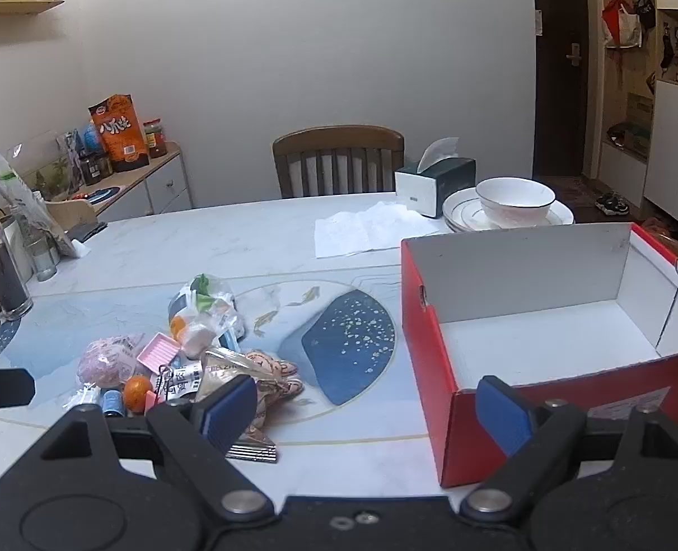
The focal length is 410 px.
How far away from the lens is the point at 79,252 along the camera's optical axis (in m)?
0.749

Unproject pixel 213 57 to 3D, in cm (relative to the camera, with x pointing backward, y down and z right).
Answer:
(-126.0, -75.1, -44.7)

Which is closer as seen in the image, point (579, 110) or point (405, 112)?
point (405, 112)

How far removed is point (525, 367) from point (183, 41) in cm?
144.8

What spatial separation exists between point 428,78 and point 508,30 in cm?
34.1

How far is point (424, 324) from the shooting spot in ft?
1.049

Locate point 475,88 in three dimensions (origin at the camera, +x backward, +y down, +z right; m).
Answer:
(-1.283, -0.649, 0.462)

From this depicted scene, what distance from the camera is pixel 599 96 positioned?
8.112ft

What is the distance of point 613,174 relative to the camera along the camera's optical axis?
2524mm

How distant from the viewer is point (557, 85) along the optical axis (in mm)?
2590

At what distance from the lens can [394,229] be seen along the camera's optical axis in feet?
2.197

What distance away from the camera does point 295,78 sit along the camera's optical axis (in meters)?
1.299

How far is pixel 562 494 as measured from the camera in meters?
0.051

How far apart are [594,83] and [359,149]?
2.385 m

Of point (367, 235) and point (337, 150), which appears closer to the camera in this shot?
point (367, 235)

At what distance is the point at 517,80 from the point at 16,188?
1.486 m

